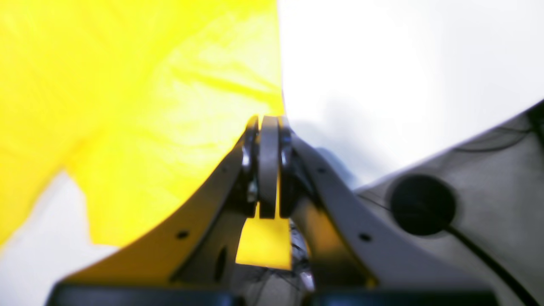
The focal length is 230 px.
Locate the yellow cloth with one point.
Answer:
[127,106]

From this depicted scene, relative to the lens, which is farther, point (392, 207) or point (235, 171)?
point (392, 207)

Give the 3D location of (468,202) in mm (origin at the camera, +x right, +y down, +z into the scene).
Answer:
(640, 162, 754)

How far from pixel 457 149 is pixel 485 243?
322 millimetres

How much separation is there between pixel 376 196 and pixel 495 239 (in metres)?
0.389

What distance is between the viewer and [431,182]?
76.7 centimetres

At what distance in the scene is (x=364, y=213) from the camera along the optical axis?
6.5 cm

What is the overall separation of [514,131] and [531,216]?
275 mm

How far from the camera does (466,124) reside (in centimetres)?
15.8

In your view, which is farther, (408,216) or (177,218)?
(408,216)

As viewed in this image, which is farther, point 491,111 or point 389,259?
point 491,111

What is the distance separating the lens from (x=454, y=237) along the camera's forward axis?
0.773 metres

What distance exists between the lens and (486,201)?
74.1cm

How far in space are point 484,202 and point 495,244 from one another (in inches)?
5.54

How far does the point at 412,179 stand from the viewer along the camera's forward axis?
0.779 meters

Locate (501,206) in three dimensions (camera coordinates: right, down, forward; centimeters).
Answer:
(73.0, 16.9, 73.2)

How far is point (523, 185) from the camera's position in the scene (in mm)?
714

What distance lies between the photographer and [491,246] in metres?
0.748
